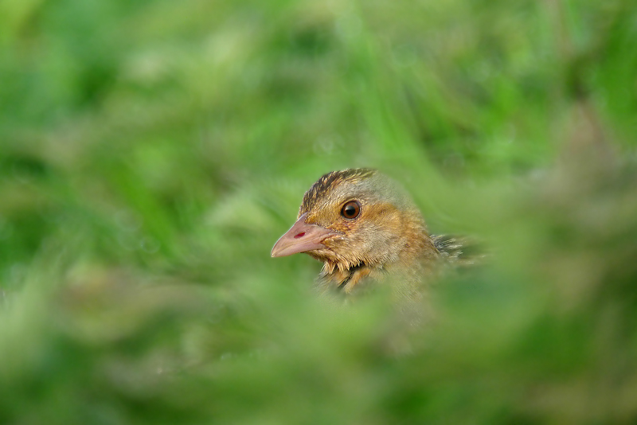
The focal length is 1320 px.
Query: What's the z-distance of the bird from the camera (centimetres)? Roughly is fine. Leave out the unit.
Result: 44
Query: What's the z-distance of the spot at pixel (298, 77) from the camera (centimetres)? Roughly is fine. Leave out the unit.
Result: 56
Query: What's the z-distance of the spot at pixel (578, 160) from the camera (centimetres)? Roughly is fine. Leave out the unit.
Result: 21
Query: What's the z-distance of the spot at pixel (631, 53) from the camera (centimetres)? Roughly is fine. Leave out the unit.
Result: 41
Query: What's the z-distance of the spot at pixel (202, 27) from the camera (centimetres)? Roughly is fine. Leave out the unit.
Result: 55
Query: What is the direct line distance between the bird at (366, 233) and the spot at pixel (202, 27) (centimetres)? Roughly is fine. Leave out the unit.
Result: 15
